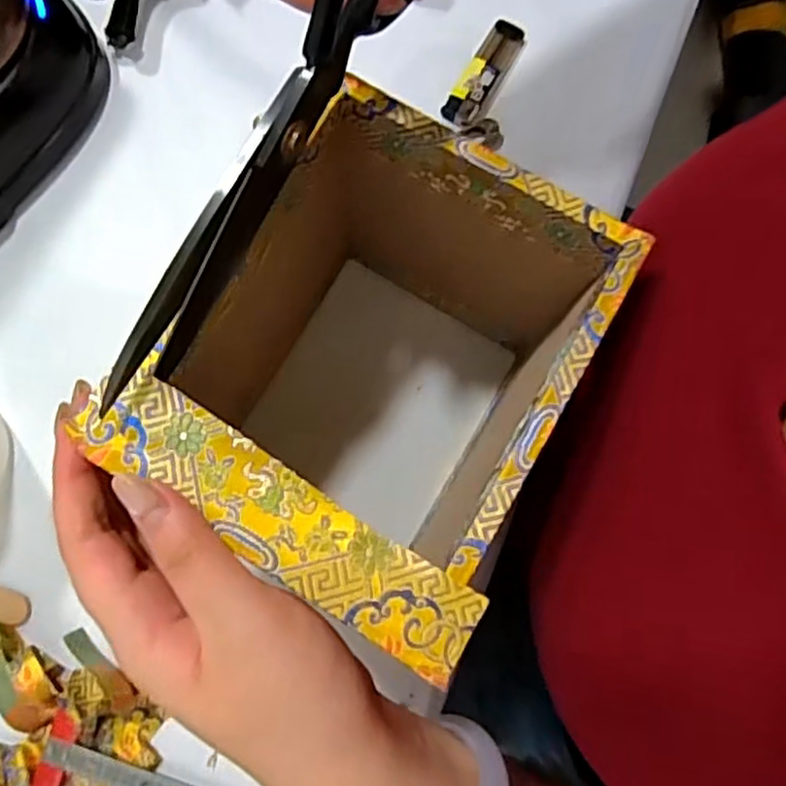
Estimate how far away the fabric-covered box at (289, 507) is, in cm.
34.1
